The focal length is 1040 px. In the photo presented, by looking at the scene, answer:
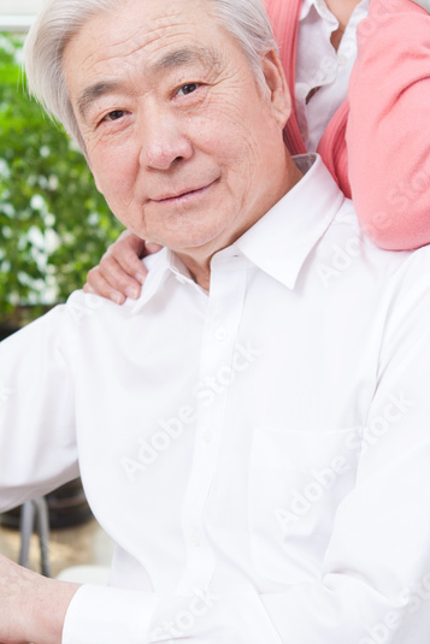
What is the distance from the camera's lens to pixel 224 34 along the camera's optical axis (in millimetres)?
1128

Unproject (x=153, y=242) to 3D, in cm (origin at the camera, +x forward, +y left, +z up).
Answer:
(120, 7, 9)

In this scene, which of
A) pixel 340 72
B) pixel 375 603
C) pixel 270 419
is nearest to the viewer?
pixel 375 603

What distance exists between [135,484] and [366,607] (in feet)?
1.14

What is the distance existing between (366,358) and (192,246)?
0.23 metres

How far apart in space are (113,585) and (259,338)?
0.35 m

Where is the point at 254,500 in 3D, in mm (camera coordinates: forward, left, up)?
(1098, -42, -185)

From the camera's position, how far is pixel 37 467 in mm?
1300

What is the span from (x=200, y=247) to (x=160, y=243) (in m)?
0.05

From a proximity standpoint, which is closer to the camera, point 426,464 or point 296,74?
point 426,464

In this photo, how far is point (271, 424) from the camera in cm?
111

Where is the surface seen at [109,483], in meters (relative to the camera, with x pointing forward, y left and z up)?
(1.21, 0.12, -0.18)

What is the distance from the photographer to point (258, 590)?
110 cm

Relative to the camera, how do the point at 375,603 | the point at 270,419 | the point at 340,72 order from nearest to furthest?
the point at 375,603 → the point at 270,419 → the point at 340,72

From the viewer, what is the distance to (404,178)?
3.51 ft

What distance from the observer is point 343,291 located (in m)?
1.13

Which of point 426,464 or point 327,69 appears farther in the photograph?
point 327,69

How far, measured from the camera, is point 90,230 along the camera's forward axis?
288 centimetres

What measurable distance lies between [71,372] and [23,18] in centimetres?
256

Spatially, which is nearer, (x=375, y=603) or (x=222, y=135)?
(x=375, y=603)

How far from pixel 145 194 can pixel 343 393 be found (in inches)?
12.0

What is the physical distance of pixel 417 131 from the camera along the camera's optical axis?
1075mm

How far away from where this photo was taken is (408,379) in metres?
1.01
